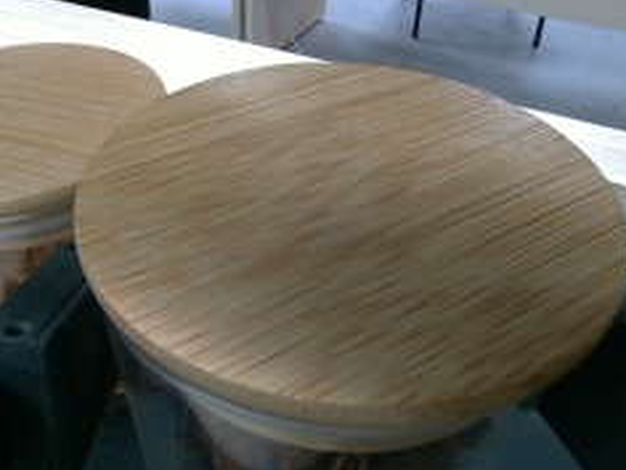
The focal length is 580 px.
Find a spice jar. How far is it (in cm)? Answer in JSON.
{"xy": [354, 232], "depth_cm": 6.8}
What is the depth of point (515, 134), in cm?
8.4
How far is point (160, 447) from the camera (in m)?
0.074
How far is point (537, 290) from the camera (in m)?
0.062
